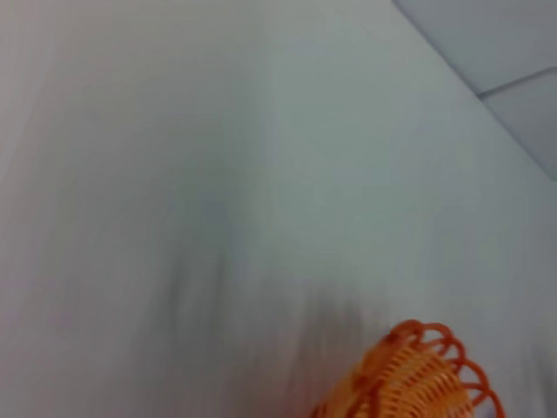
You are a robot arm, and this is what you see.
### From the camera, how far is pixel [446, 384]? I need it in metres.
0.257 m or so.

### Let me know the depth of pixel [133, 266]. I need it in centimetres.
18.3 cm.

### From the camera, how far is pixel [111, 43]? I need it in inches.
Depth: 7.9 in.

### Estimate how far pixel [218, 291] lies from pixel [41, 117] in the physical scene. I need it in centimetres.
Around 9.0 cm, point to point.

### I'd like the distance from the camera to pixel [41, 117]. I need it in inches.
Approximately 6.7 in.

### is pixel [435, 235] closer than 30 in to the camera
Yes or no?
yes

